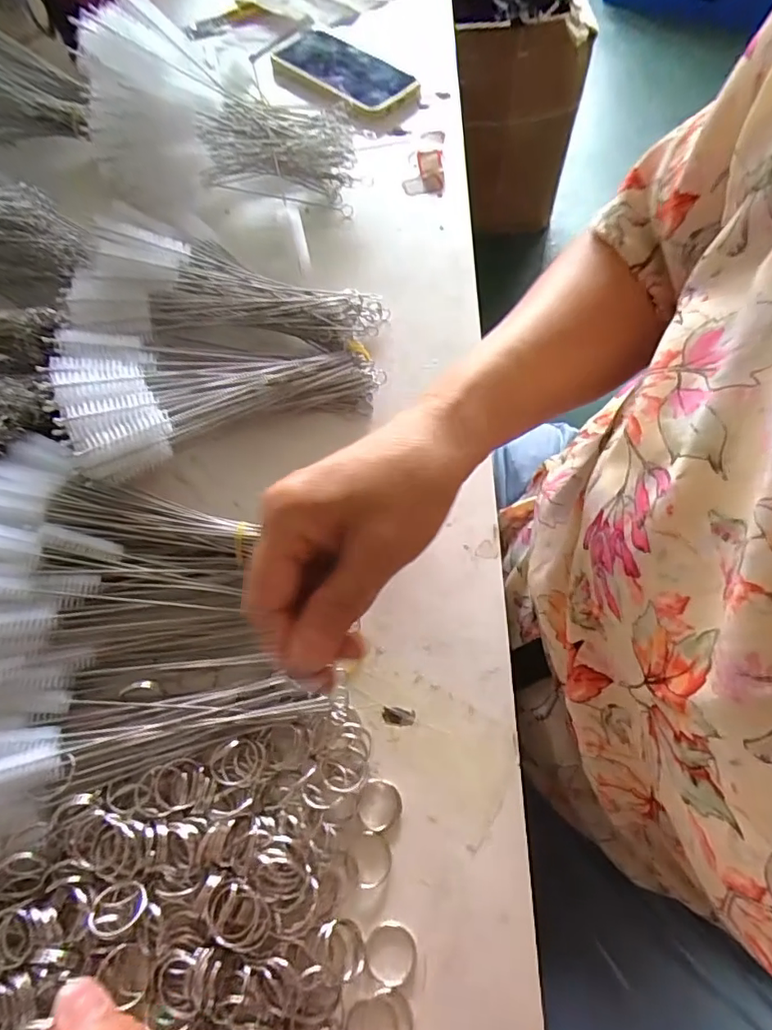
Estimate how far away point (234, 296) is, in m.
0.365
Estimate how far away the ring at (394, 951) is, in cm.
26.2
